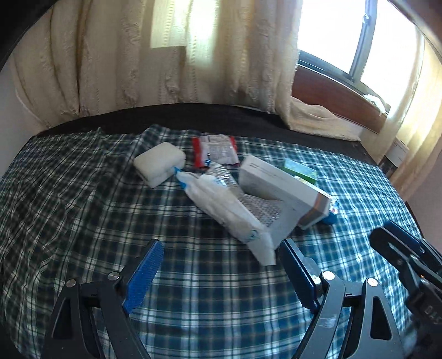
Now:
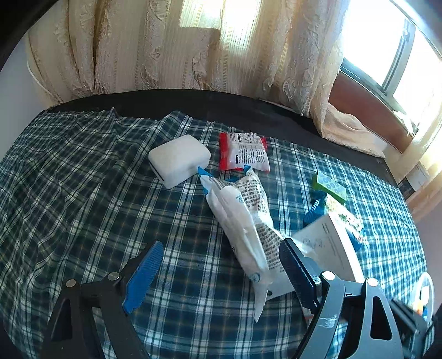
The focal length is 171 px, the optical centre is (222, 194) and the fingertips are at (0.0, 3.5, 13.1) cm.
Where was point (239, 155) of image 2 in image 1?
[210, 154]
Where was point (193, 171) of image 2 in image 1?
[172, 171]
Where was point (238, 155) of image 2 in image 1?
[209, 153]
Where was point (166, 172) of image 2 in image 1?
[150, 175]
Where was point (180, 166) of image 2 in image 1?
[161, 169]
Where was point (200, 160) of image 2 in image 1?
[177, 161]
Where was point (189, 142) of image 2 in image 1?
[167, 148]
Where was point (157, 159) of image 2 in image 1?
[141, 165]
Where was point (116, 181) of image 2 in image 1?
[109, 186]
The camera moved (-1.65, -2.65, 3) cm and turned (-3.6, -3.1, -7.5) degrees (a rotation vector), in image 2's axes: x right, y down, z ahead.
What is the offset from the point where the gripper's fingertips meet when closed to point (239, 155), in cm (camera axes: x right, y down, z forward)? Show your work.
Match in image 1: (210, 154)
Lens distortion: small
With the camera's turn undone = (210, 154) rotated by (3.6, 3.1, 7.5) degrees = (225, 142)
Shift in x = 225 − 239 = -14 px
Pixels from centre = 225 − 222 = 3 px
Depth = (focal length × move right − pixels from centre × move ahead) ÷ shift = (171 × (-1.65) − 3 × 3) ÷ (-14) = (-282.15 − 9) ÷ (-14) = -291.15 ÷ (-14) = 20.8 cm
Right of the camera = (x − centre x) × depth ÷ focal length = (239 − 222) × 20.8 ÷ 171 = 2.1 cm
Down from the camera = (y − centre y) × depth ÷ focal length = (155 − 194) × 20.8 ÷ 171 = -4.7 cm
From the fingertips = (right, down, depth) − fingertips = (2.1, -4.7, 20.8) − (0.0, 3.5, 13.1) = (2.1, -8.2, 7.7) cm
Is that point where the fingertips would close? no
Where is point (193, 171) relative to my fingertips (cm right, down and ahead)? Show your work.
Match in image 1: (172, 171)
Lens distortion: too large to triangulate
Depth ≈ 19.0 cm
Right of the camera = (x − centre x) × depth ÷ focal length = (193 − 222) × 19.0 ÷ 171 = -3.2 cm
Down from the camera = (y − centre y) × depth ÷ focal length = (171 − 194) × 19.0 ÷ 171 = -2.6 cm
From the fingertips = (right, down, depth) − fingertips = (-3.2, -2.6, 19.0) − (0.0, 3.5, 13.1) = (-3.2, -6.1, 5.9) cm
Is that point where the fingertips would close? no
